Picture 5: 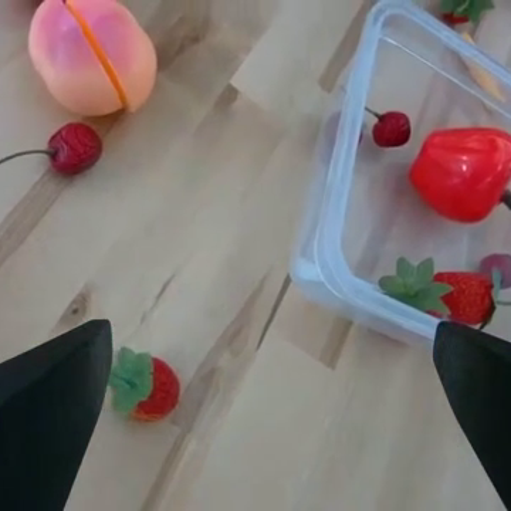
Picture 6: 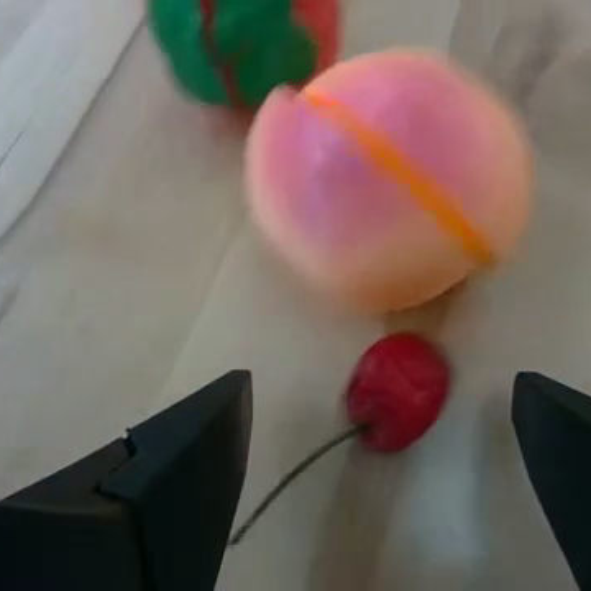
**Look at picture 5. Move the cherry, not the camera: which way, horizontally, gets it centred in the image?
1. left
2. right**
1. left

